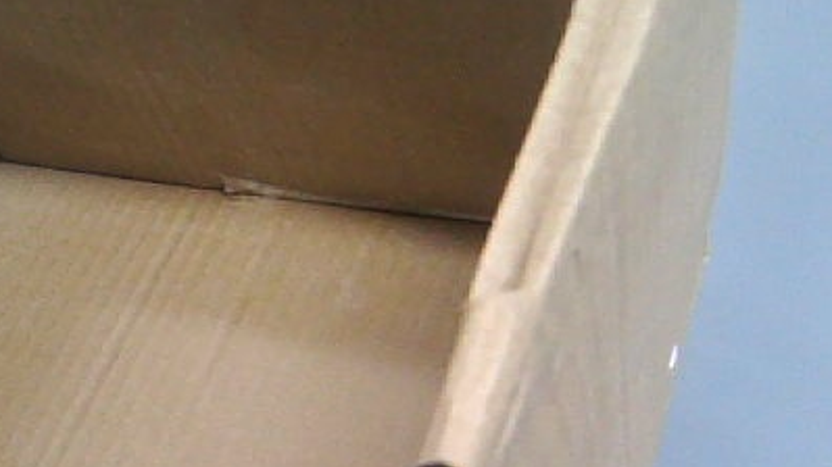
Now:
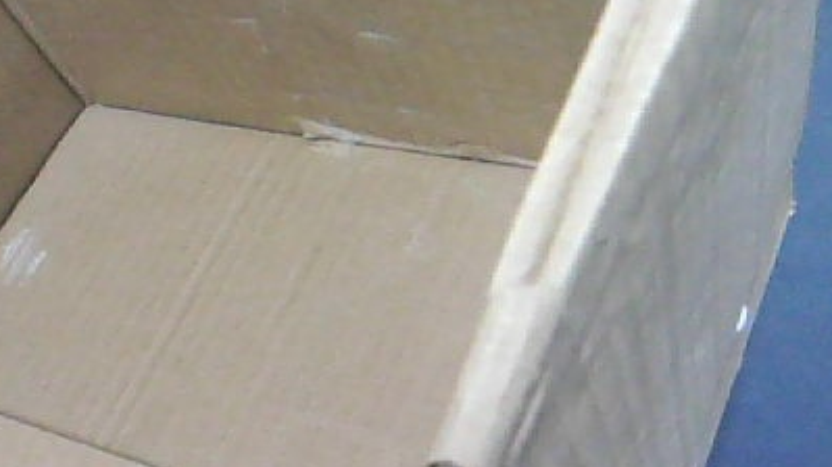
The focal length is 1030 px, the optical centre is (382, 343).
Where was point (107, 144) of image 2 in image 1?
[16, 201]
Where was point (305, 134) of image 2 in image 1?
[226, 189]
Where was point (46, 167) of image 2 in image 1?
out of view
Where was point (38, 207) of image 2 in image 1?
out of view
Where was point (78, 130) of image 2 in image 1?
out of view
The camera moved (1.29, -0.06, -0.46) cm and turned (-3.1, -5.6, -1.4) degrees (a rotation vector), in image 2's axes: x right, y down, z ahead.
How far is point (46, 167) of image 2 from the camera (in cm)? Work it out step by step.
Same point in image 1: out of view, so can't triangulate
Depth by eye ≈ 42.0 cm
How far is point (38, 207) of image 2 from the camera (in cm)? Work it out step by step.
Same point in image 1: out of view, so can't triangulate
Depth by eye ≈ 41.0 cm
